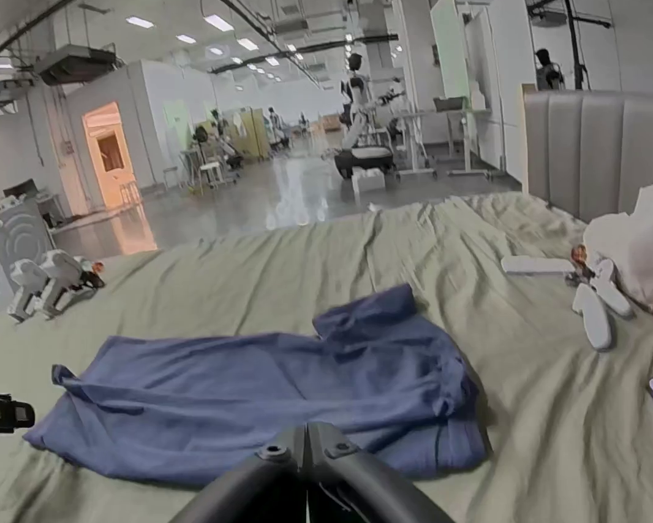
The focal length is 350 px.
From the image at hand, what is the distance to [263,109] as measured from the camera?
22.764 feet

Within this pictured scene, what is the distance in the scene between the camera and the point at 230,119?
689.6 centimetres

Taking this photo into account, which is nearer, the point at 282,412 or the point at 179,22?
the point at 282,412

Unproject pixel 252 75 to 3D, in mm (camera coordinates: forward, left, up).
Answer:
(6877, 1596, 4100)

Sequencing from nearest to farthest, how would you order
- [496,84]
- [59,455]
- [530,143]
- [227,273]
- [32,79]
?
[59,455] → [227,273] → [530,143] → [496,84] → [32,79]

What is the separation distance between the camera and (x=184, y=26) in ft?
20.445

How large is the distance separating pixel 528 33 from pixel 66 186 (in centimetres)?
826.8

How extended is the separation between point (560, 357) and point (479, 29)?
390.3 centimetres

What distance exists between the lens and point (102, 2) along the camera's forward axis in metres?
4.876

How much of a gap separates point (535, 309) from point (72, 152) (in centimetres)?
873.1

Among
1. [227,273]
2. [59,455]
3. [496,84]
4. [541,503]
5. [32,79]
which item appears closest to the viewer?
[541,503]

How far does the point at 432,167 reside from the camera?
4.143m

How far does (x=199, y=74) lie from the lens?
22.628 feet

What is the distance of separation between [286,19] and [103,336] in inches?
330.53

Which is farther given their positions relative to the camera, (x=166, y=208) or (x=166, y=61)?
(x=166, y=61)

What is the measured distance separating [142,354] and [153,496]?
12.69 inches

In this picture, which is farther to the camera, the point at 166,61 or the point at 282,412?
the point at 166,61

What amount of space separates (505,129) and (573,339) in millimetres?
3249

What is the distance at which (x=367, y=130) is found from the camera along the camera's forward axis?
4.169m

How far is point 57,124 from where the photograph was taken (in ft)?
19.070

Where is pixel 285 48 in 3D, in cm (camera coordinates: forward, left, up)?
(676.3, 86.7, 472.0)

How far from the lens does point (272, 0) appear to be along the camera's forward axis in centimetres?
655.9

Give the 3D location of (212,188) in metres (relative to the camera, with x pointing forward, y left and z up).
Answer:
(5.766, 1.975, 1.282)
